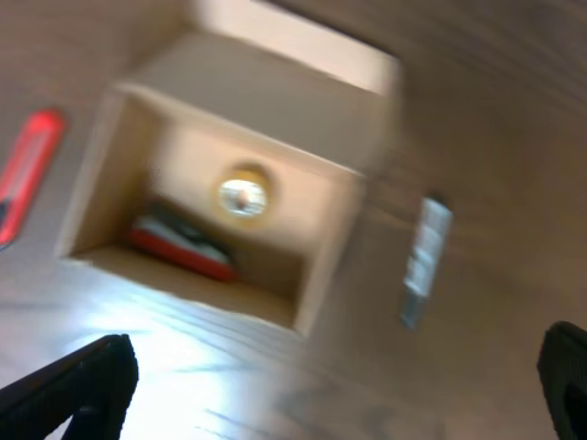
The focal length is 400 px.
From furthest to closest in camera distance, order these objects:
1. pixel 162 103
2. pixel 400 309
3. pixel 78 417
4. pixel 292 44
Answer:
pixel 400 309, pixel 292 44, pixel 162 103, pixel 78 417

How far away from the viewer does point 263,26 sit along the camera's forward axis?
38.5cm

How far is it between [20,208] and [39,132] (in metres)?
0.074

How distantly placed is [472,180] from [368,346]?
0.210 m

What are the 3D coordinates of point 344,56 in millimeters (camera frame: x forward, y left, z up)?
(382, -50, 159)

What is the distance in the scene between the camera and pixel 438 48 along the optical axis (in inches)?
15.76

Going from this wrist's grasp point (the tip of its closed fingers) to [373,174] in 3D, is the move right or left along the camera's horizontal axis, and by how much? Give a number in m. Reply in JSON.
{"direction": "right", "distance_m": 0.076}

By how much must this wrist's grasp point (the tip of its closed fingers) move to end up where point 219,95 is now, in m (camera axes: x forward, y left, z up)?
(0.223, 0.065, 0.133)

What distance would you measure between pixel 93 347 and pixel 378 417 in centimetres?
41.0

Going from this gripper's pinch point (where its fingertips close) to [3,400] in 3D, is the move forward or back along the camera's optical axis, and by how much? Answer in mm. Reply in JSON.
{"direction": "back", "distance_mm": 30}

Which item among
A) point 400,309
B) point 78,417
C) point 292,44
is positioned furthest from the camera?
point 400,309

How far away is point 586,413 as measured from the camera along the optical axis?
0.253 feet

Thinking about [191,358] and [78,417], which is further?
[191,358]

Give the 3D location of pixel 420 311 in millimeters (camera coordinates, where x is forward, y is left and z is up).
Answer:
(417, -137, -98)

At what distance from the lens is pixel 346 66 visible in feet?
1.270

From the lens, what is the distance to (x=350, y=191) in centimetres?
31.3

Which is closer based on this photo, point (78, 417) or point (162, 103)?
point (78, 417)

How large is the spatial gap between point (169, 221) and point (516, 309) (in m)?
0.380

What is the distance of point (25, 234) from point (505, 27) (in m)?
0.529

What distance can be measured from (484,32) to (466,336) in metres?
0.327

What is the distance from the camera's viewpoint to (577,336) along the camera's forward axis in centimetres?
7.9

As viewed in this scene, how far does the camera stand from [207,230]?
1.323ft

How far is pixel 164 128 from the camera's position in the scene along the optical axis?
0.397 m

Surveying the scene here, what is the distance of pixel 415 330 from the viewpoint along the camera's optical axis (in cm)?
41.8

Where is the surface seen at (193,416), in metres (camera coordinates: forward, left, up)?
(0.417, 0.102, -0.203)

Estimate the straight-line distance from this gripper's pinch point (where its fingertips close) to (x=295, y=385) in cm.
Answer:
35.3
